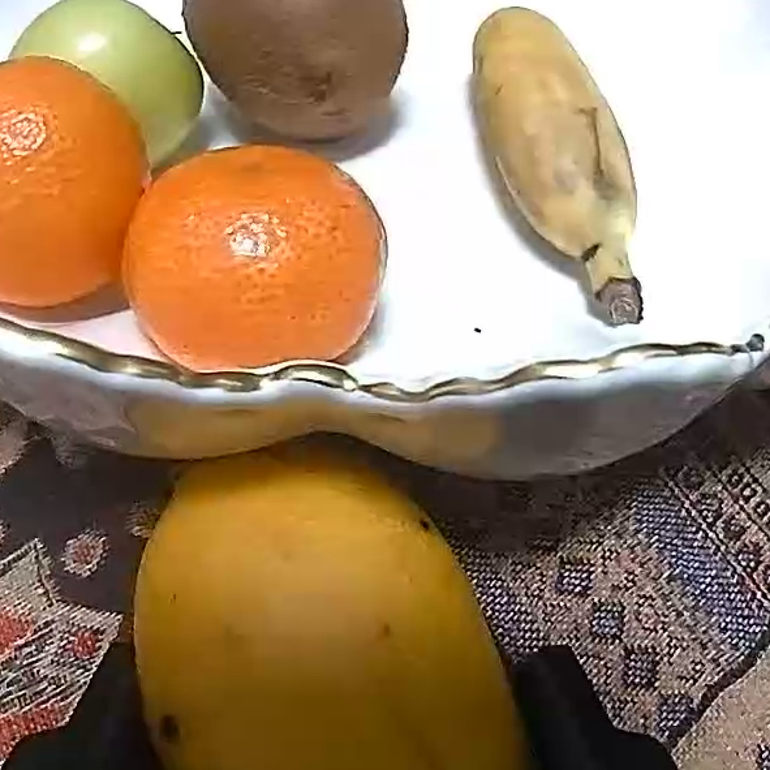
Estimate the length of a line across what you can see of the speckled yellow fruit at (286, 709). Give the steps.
True size ≈ 4.6 cm
Edges: (158, 750), (494, 645)
Size in pixels = sqrt((494 - 158)^2 + (750 - 645)^2) = 352 px
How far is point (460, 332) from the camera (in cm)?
15.6
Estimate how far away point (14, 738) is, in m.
0.12
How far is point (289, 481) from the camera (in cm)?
10.7
